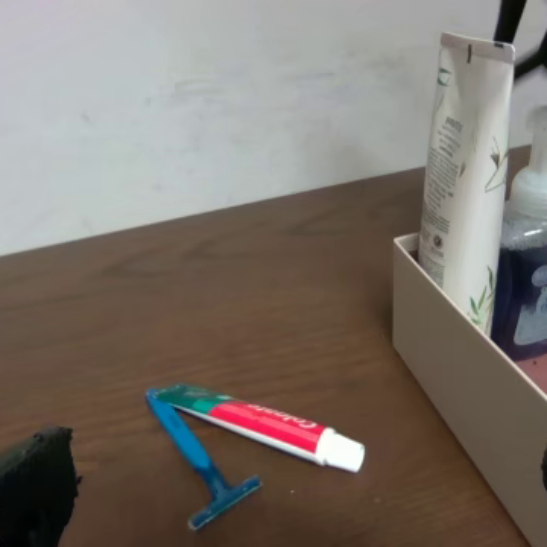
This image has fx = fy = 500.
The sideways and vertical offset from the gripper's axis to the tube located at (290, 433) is 0.5 centimetres left and 13.9 centimetres down.
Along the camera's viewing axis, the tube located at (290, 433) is 29.0 centimetres out.
